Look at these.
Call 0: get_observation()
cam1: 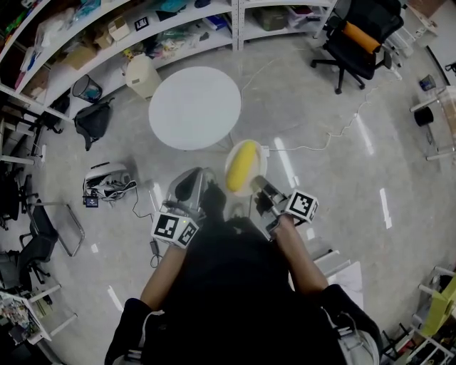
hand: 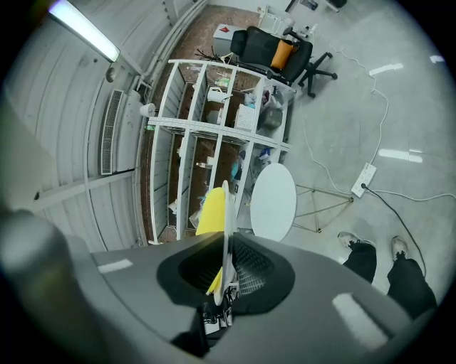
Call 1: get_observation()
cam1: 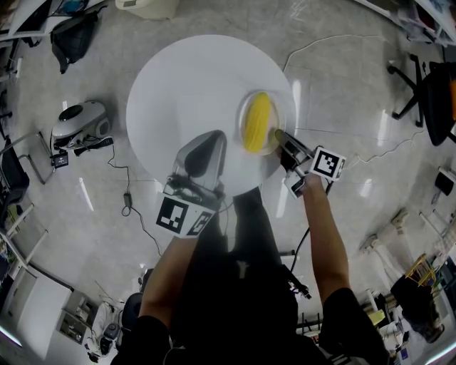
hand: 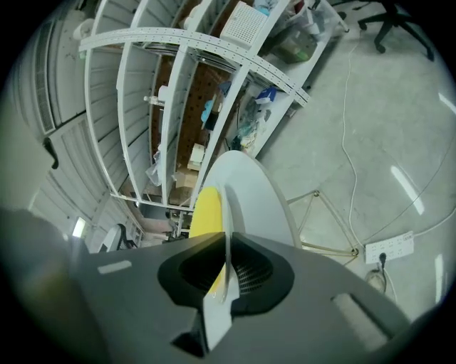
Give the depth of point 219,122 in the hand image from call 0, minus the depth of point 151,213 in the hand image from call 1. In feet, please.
-3 feet
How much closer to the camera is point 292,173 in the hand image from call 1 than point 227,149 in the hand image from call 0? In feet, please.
4 feet
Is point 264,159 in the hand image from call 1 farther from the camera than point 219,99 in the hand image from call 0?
No
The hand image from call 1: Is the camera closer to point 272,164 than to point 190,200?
Yes
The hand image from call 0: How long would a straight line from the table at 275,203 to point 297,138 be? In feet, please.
Roughly 4 feet
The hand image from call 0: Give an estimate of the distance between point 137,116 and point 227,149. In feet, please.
Roughly 6 feet
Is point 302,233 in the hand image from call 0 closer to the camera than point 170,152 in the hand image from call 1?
Yes
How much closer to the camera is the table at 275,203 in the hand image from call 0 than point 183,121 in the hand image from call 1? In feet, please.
2 feet
